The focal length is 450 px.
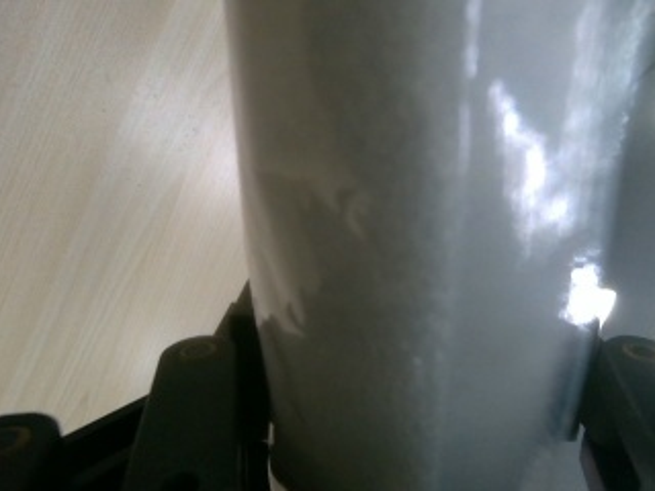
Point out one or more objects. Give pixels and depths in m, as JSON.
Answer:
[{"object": "bag", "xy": [430, 236], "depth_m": 0.059}]

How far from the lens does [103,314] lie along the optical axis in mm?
254

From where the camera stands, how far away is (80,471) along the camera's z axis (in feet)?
0.219

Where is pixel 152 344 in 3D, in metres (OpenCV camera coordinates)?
(-0.125, 0.071, 0.326)

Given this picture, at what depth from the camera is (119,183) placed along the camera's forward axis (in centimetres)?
22.2

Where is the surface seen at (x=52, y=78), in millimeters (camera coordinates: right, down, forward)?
(-100, -61, 166)

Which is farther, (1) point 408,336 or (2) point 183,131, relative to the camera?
(2) point 183,131

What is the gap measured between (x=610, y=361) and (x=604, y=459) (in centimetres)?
1.6

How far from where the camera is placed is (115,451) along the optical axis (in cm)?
7.0

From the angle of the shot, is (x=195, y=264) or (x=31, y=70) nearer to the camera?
(x=31, y=70)

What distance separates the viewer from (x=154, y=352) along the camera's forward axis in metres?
0.334

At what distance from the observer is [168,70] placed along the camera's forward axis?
0.729 ft

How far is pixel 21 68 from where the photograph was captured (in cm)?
15.4

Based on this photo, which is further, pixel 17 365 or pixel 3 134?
pixel 17 365

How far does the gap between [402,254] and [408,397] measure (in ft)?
0.072

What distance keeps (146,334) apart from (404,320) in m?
0.287

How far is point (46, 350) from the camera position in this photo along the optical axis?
0.728ft

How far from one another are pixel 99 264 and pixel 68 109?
0.278 ft
